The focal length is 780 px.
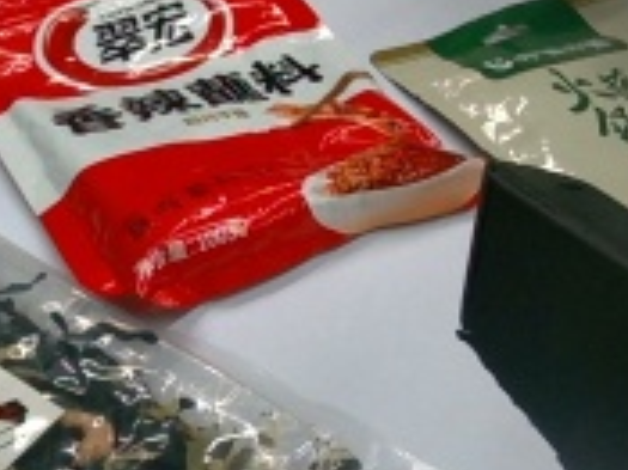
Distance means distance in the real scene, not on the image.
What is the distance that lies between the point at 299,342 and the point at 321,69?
13.5cm

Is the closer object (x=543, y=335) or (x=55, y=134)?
(x=543, y=335)

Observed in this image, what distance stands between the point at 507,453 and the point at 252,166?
0.11m

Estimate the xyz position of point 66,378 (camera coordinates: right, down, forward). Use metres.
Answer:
(-0.062, 0.036, 0.187)

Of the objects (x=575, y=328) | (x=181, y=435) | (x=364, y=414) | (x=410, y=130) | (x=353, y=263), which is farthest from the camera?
(x=410, y=130)

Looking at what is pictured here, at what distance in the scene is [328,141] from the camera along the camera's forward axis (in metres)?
0.27

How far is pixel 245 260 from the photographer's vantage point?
9.37 inches

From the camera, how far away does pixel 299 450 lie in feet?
0.63

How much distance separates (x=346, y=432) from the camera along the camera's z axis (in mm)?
212

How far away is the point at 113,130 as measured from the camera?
27.0cm

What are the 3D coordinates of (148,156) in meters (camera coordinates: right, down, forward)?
(-0.055, -0.026, 0.255)

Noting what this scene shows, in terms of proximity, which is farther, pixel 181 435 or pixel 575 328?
pixel 181 435

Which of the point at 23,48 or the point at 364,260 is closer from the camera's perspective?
the point at 364,260

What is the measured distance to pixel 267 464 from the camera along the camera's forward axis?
0.19 metres

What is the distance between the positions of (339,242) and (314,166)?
0.085 feet

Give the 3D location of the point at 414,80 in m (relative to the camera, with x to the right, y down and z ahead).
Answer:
(0.040, -0.064, 0.339)

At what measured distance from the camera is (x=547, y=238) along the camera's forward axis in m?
0.10

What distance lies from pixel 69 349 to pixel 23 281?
0.03 meters

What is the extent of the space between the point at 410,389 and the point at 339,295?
0.124 feet

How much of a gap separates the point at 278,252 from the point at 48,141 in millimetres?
92

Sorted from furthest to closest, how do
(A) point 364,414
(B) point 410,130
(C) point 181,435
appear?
(B) point 410,130, (A) point 364,414, (C) point 181,435

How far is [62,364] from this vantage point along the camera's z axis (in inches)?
7.51

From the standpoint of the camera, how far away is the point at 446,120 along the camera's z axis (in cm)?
32.3
